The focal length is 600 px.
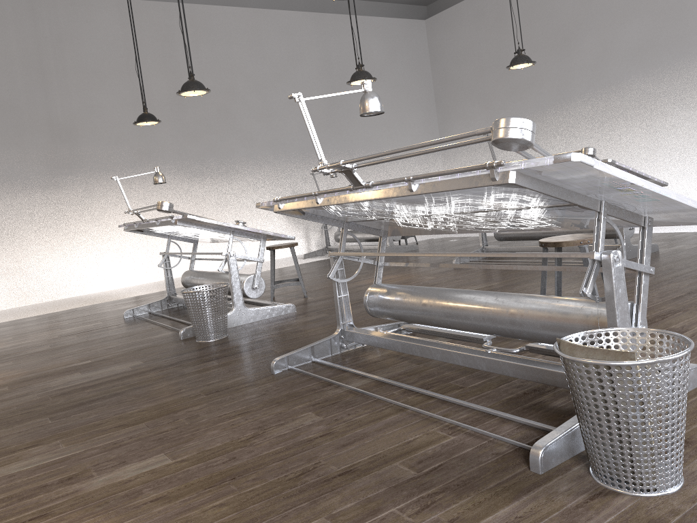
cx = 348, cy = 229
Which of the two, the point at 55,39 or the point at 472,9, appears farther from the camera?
the point at 472,9

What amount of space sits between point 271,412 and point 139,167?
7477 millimetres

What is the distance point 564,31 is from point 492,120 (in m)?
2.10

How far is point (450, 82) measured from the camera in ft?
40.1

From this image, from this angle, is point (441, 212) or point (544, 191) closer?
point (544, 191)

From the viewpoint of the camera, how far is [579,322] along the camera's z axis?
2266mm

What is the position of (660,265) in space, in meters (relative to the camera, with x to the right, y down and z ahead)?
(2.54, 0.29, 4.90)

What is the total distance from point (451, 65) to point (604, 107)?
3.54 meters

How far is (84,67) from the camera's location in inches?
349

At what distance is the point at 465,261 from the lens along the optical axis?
6.68 m

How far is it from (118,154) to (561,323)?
816 centimetres

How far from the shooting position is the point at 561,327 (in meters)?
2.33

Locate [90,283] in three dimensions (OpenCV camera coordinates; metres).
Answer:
(-3.78, 0.79, 8.84)

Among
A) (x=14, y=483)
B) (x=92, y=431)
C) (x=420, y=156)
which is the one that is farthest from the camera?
(x=420, y=156)

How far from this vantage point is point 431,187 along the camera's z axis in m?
2.13

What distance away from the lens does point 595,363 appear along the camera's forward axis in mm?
1537

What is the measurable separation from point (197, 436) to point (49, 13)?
8217mm

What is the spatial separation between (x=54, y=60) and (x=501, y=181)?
8.58 m

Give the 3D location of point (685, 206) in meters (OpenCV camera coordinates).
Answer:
(1.11, -0.08, 1.99)

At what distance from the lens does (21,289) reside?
834cm

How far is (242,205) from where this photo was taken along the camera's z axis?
10.2 m

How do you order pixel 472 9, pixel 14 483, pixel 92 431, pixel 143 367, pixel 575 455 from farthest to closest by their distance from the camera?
pixel 472 9, pixel 143 367, pixel 92 431, pixel 14 483, pixel 575 455

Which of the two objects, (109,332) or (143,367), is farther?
(109,332)
